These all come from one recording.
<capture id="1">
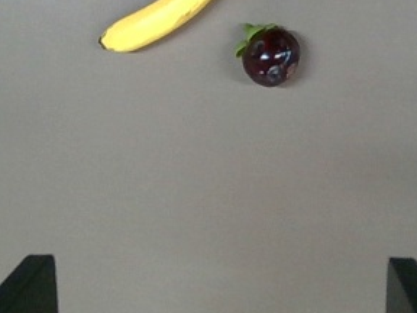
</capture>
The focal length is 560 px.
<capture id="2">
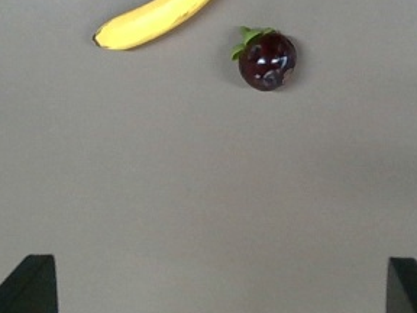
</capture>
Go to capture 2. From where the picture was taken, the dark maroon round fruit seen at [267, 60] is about 55.6 cm away.
